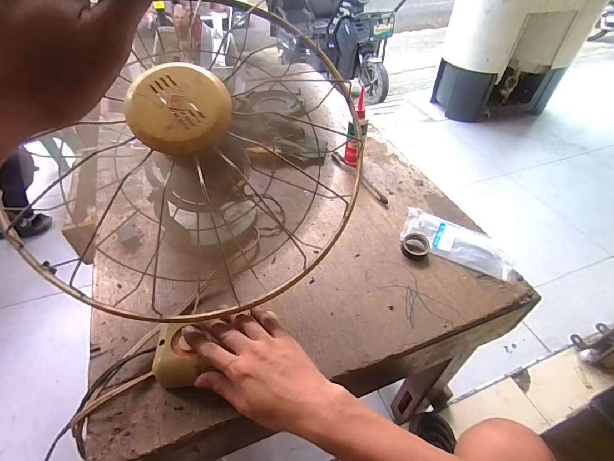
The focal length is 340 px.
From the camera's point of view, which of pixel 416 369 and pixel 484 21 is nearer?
pixel 416 369

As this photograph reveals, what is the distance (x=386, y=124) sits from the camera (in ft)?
7.780

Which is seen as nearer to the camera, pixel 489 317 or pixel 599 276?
pixel 489 317

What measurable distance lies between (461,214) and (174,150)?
1.705 ft

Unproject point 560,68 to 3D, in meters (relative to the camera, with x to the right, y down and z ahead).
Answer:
(1.656, -1.056, 2.220)

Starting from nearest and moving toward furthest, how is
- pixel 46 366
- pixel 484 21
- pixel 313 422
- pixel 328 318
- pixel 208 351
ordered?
pixel 313 422
pixel 208 351
pixel 328 318
pixel 46 366
pixel 484 21

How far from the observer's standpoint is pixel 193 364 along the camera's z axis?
39.4 centimetres

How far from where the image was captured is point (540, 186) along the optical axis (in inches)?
70.02

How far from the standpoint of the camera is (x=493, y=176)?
1.900 metres

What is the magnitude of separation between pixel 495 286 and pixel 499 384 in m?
0.539

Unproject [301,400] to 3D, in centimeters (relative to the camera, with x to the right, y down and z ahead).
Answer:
(-0.6, 16.6, 33.6)

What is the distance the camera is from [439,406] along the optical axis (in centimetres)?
90.7

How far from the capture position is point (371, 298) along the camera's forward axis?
0.513m

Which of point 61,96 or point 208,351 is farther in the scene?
point 208,351

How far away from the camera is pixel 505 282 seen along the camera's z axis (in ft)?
1.800

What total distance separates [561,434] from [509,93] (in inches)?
89.84

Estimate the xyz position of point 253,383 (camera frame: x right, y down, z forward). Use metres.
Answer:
(-0.054, 0.155, 0.348)

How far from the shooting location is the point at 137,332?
1.533 feet

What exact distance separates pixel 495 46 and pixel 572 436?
6.702 feet

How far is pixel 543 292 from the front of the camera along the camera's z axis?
1392mm

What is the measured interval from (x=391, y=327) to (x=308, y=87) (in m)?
0.717

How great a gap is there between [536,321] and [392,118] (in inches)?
63.65

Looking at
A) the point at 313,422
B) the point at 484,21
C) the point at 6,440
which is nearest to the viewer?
the point at 313,422
